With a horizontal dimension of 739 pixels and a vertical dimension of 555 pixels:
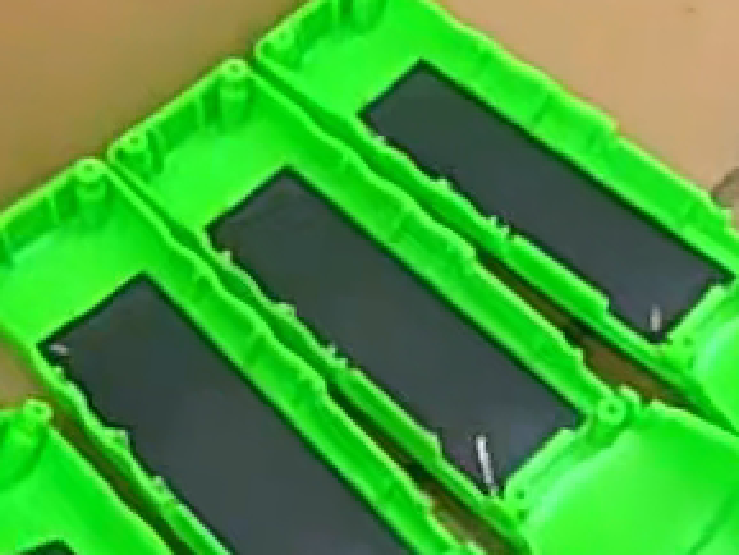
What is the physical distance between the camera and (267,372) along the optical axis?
33.3cm

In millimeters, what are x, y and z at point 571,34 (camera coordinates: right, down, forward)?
(59, -71, 482)

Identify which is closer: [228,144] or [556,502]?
[556,502]

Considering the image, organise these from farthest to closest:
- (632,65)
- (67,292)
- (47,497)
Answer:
(632,65) → (67,292) → (47,497)

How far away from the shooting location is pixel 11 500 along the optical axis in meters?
0.311

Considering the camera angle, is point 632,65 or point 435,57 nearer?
point 435,57

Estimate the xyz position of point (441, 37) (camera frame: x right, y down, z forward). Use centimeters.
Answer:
(1.7, -5.8, 39.3)

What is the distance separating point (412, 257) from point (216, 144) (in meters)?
0.057

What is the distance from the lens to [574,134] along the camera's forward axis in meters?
0.378

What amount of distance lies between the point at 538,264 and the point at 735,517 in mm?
68

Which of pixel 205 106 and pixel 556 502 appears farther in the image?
pixel 205 106

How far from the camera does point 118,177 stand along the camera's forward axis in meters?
0.347

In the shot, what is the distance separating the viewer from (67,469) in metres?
0.310

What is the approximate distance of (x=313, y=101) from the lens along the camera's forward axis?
373mm

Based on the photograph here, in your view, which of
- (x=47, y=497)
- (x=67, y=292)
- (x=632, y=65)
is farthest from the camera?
(x=632, y=65)

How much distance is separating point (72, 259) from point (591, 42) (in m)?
0.196

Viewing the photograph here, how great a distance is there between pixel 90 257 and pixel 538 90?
0.367 feet

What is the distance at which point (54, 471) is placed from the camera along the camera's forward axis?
1.018ft

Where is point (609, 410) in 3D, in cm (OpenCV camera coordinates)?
(4.9, 2.8, 33.5)

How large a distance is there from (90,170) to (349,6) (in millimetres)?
86

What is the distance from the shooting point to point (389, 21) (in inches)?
15.69

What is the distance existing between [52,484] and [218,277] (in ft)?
0.193

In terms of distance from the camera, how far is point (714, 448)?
13.04 inches
